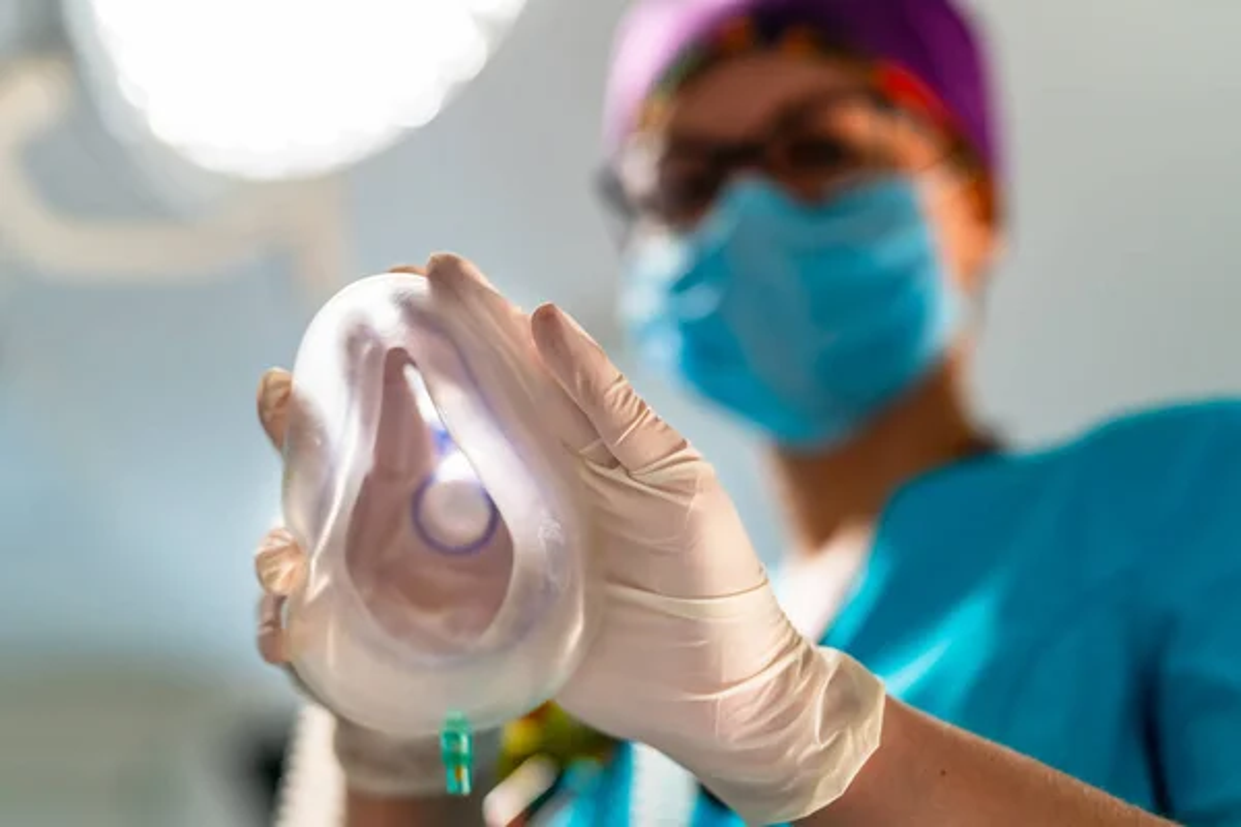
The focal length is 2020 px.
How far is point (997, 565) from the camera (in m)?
0.673
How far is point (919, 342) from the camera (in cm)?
81.6
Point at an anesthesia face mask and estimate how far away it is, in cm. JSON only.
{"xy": [429, 513], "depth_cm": 52.3}
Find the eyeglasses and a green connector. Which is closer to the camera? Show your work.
Eyeglasses: at (772, 156), depth ≈ 82.9 cm
Green connector: at (458, 755), depth ≈ 51.4 cm
Depths: 51.4 < 82.9
Answer: green connector
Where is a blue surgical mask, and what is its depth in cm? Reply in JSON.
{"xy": [797, 307], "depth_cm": 80.2}
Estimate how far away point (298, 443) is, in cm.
51.9
